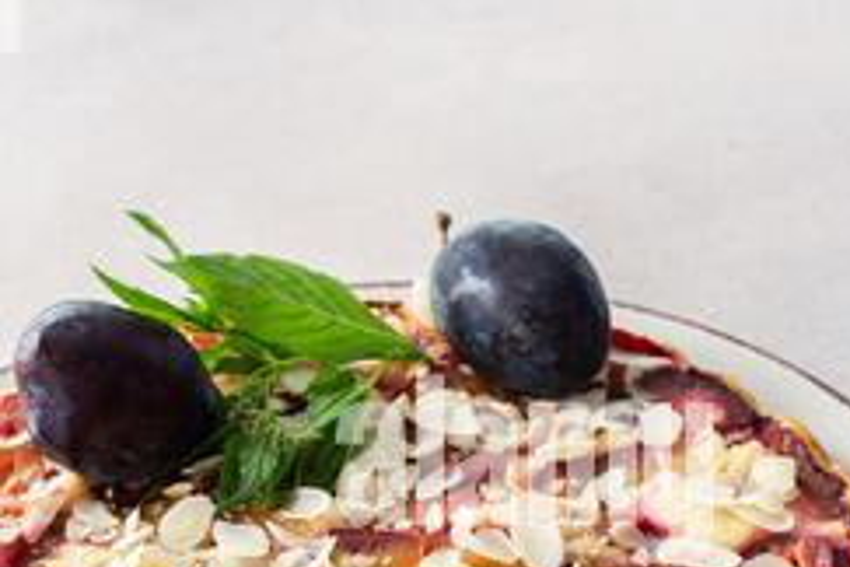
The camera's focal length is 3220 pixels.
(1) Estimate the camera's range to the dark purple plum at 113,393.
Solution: 62.1 centimeters
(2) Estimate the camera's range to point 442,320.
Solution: 66.0 centimeters
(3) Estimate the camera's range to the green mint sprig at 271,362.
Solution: 65.5 centimeters
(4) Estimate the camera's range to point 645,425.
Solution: 64.8 centimeters
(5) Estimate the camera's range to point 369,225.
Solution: 86.5 centimeters
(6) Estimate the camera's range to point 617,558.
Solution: 61.0 centimeters
